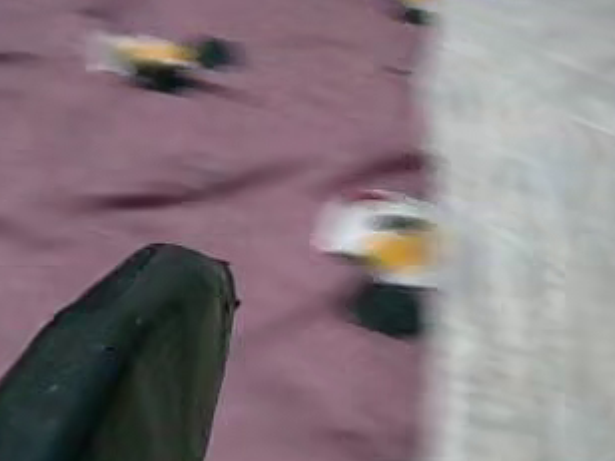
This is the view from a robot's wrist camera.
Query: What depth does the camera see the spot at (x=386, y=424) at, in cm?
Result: 40.0 cm
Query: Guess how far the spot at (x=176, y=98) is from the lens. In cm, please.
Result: 67.6 cm
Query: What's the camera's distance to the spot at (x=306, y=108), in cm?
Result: 65.5 cm
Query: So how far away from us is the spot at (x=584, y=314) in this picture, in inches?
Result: 19.1 in
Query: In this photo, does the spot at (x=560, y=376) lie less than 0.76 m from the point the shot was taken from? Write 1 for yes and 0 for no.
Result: 1
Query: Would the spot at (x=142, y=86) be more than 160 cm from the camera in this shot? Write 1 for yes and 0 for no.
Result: 0
